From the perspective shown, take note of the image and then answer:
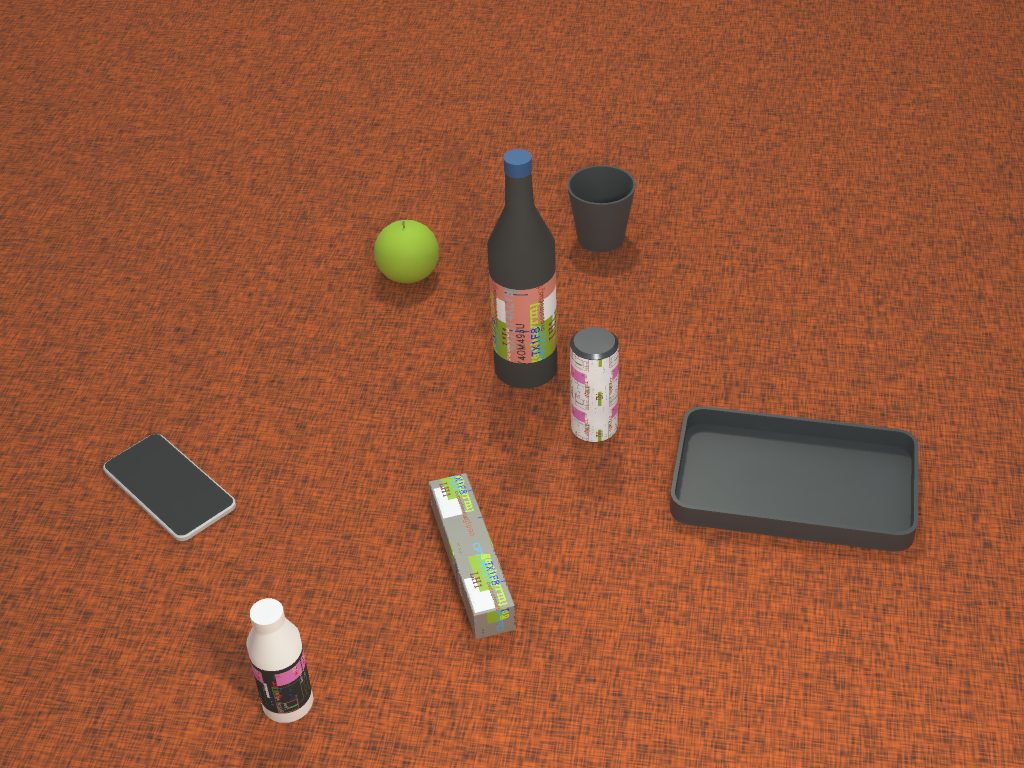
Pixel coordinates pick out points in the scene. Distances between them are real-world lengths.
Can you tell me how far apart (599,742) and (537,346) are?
0.50 meters

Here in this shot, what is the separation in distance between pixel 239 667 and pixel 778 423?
64.9 centimetres

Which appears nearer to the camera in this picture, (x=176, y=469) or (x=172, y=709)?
(x=172, y=709)

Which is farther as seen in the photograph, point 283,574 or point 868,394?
point 868,394

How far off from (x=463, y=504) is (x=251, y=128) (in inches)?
34.38

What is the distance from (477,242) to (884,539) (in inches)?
27.62

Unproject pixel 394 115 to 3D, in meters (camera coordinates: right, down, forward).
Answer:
(-0.176, -0.402, 2.170)

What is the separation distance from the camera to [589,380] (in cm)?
157.8

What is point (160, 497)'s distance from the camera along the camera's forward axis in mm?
1598

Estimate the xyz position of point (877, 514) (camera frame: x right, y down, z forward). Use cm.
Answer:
(39.0, 13.9, 154.8)

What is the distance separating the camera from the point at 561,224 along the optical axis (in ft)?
6.41

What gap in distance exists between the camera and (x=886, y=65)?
222.4 cm

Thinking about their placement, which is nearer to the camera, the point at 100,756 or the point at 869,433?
the point at 100,756

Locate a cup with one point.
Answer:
(601, 206)

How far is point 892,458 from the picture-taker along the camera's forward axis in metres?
1.61

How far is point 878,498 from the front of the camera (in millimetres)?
1565

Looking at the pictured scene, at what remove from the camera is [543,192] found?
6.595 ft

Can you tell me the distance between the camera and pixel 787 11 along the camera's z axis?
2358 millimetres
